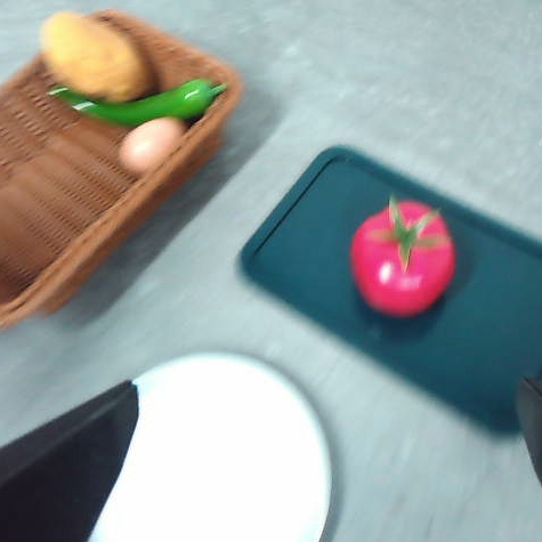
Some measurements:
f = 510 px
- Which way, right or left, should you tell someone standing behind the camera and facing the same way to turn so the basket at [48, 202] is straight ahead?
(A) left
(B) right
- A
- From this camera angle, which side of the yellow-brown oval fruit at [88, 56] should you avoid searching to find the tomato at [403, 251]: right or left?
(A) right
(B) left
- B
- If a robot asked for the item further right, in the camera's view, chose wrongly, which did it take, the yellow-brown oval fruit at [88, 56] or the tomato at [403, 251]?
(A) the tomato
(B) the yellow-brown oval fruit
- B
